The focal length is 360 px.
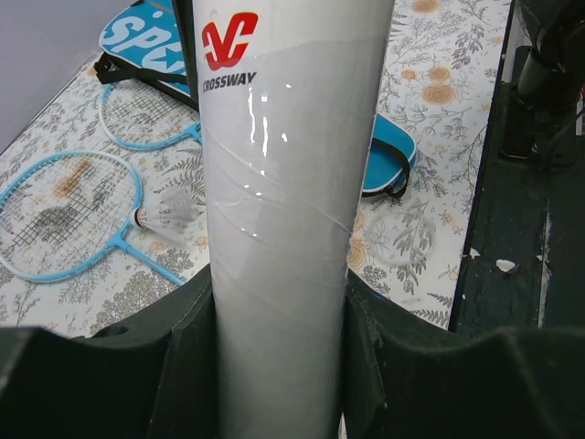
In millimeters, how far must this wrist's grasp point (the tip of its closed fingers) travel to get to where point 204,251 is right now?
272

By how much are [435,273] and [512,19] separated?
432 mm

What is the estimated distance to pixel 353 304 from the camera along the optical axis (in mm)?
100

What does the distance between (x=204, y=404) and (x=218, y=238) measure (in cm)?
4.7

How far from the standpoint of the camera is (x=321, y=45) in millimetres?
81

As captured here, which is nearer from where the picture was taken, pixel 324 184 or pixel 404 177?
pixel 324 184

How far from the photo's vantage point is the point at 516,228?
0.350 m

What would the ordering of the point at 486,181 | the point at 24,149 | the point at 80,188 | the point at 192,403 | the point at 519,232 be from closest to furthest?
the point at 192,403
the point at 519,232
the point at 486,181
the point at 80,188
the point at 24,149

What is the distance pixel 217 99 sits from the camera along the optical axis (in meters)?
0.091

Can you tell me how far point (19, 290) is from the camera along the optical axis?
426 millimetres

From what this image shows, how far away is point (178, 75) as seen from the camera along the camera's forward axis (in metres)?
0.551

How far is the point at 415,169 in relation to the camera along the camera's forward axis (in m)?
0.409

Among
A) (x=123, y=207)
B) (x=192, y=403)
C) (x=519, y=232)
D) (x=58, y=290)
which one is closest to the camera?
(x=192, y=403)

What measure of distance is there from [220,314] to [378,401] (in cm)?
4.8

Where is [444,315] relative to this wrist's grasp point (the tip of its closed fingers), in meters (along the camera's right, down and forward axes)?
(0.143, 0.065, 0.168)

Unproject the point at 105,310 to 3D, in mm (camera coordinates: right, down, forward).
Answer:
(-196, 96, 389)

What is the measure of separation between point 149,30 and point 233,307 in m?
0.742

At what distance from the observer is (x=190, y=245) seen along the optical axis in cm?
41.3

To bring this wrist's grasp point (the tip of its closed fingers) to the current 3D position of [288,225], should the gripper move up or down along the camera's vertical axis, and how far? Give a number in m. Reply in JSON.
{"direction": "up", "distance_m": 0.017}

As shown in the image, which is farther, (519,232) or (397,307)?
(519,232)

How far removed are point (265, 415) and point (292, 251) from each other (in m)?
0.047

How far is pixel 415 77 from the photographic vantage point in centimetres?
49.2

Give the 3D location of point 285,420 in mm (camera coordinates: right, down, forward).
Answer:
(0, 54, 97)

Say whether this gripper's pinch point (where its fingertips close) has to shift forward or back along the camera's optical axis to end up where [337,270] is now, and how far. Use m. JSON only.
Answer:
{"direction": "back", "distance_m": 0.053}

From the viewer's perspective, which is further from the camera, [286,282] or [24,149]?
[24,149]

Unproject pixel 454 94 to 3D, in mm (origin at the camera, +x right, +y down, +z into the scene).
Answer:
(219, -166, 460)
